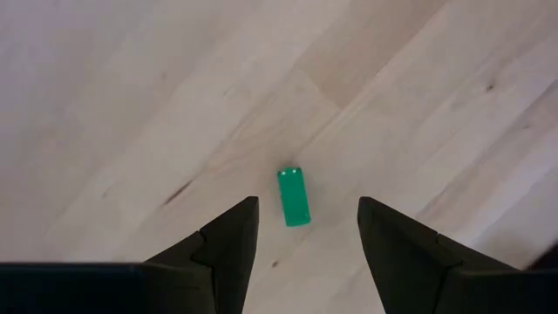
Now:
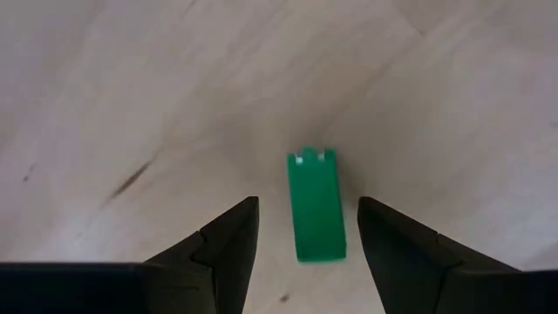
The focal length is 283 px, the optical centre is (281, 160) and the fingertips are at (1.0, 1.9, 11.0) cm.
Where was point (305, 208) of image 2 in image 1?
[288, 197]
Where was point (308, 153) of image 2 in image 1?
[288, 169]
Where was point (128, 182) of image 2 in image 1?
[175, 194]
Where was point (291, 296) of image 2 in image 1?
[280, 261]
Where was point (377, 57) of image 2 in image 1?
[319, 121]
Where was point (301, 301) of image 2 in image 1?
[288, 263]
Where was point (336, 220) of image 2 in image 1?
[305, 202]
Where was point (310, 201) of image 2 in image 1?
[290, 194]
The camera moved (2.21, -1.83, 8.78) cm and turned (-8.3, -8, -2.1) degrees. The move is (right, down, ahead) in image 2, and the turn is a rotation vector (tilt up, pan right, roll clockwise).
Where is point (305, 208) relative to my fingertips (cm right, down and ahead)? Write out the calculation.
In image 1: (288, 197)
Lens distortion: small
Corrected for the turn = (288, 197) rotated by (8.3, 8, 2.1) degrees = (327, 157)
Disparity in y = 157 − 208 = -51 px
Pixels from centre = 157 − 160 = -3 px
Depth = (focal length × move down − pixels from centre × move ahead) / disparity = (283 × (-1.83) − (-3) × 8.78) / (-51) = (-517.89 − (-26.34)) / (-51) = -491.55 / (-51) = 9.6 cm
Right of the camera = (x − centre x) × depth / focal length = (305 − 281) × 9.6 / 283 = 0.8 cm
Down from the camera = (y − centre y) × depth / focal length = (208 − 160) × 9.6 / 283 = 1.6 cm
From the fingertips = (right, down, depth) − fingertips = (0.8, 1.6, 9.6) − (1.0, 1.9, 11.0) = (-0.2, -0.3, -1.4) cm
Between the fingers? yes
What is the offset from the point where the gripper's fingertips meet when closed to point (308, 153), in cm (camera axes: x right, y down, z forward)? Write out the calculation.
In image 1: (288, 169)
Lens distortion: small
Corrected for the turn = (288, 169) rotated by (8.3, 8, 2.1) degrees = (329, 129)
Disparity in y = 129 − 153 = -24 px
Pixels from centre = 129 − 160 = -31 px
Depth = (focal length × move down − pixels from centre × move ahead) / disparity = (283 × (-1.83) − (-31) × 8.78) / (-24) = (-517.89 − (-272.18)) / (-24) = -245.71 / (-24) = 10.2 cm
Right of the camera = (x − centre x) × depth / focal length = (308 − 281) × 10.2 / 283 = 1.0 cm
Down from the camera = (y − centre y) × depth / focal length = (153 − 160) × 10.2 / 283 = -0.3 cm
From the fingertips = (right, down, depth) − fingertips = (1.0, -0.3, 10.2) − (1.0, 1.9, 11.0) = (0.0, -2.2, -0.8) cm
Between the fingers? no
